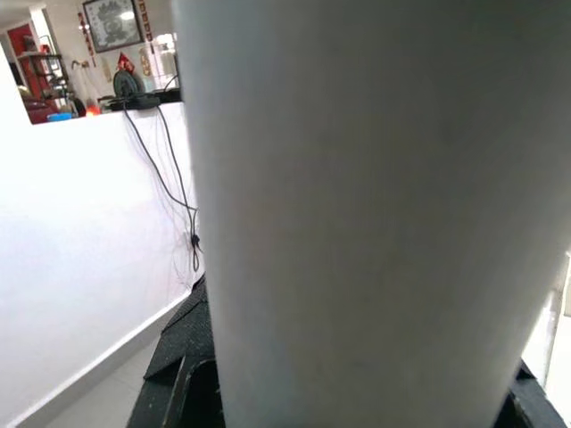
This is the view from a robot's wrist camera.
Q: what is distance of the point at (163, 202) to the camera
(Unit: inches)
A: 51.7 in
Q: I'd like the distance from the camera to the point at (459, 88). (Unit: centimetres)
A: 3.8 cm
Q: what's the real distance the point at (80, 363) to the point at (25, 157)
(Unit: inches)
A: 25.7 in
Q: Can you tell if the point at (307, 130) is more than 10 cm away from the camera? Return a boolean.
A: false
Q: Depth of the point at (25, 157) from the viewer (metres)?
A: 0.924 m
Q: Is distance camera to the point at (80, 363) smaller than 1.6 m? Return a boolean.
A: true
